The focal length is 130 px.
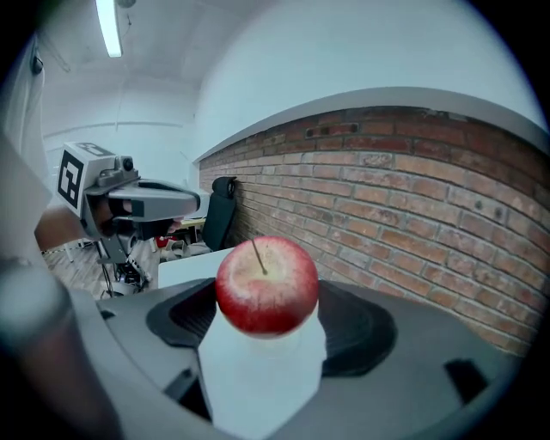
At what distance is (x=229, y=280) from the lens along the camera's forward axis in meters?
0.069

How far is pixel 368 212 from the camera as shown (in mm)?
379

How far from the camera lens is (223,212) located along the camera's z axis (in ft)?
3.161

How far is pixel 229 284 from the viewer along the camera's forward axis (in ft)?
0.220

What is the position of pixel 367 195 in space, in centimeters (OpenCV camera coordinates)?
(33.4, -8.4, 37.6)

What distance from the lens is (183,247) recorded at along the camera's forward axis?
917 mm

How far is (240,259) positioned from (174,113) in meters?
2.902

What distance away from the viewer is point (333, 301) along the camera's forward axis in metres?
0.064

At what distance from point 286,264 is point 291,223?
586mm

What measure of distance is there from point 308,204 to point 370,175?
0.276 meters

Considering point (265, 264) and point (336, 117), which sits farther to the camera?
point (336, 117)

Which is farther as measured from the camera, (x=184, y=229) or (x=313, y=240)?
(x=184, y=229)

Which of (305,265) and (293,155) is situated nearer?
(305,265)

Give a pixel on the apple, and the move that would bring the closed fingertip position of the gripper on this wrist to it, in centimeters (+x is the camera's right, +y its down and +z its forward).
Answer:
[267,284], offset (0.6, -1.8, -4.1)

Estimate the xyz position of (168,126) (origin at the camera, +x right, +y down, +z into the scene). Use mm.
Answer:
(-1725, -1606, 1593)

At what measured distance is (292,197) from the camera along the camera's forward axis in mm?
629

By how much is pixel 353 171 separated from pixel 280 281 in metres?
0.490

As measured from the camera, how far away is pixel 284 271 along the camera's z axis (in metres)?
0.071
